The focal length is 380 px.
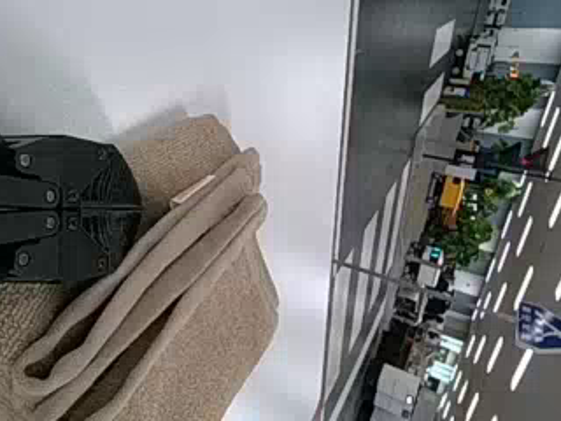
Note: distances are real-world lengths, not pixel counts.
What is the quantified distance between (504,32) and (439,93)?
6.357 metres

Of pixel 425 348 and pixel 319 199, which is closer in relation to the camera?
pixel 319 199

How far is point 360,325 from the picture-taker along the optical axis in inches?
237.39

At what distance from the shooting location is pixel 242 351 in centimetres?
27.9

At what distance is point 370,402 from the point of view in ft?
26.540

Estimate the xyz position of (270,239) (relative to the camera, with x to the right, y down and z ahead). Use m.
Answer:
(-0.011, 0.030, 0.402)

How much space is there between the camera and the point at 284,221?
16.52 inches

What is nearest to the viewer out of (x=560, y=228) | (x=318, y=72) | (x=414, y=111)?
(x=318, y=72)

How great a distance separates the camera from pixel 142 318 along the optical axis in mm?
190

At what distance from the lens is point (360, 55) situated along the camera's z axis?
10.259 ft

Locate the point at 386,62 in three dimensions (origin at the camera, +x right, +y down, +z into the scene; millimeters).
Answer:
(1065, -1496, 3848)

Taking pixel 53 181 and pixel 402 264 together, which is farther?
pixel 402 264

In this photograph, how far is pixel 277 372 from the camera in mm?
529

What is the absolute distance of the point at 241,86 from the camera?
292 millimetres

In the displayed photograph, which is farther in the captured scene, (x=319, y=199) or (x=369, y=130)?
(x=369, y=130)

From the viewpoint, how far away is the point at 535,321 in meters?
2.916

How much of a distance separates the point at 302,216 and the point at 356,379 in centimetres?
742.4

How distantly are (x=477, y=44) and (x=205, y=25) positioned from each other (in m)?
9.781

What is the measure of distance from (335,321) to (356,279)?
2.259 ft

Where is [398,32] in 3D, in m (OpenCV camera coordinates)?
(1.228, -1.857, 3.971)

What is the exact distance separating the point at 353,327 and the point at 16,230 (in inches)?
225.34

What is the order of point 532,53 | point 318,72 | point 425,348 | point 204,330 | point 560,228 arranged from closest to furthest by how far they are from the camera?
point 204,330 → point 318,72 → point 560,228 → point 425,348 → point 532,53

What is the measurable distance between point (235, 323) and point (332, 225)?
320 mm
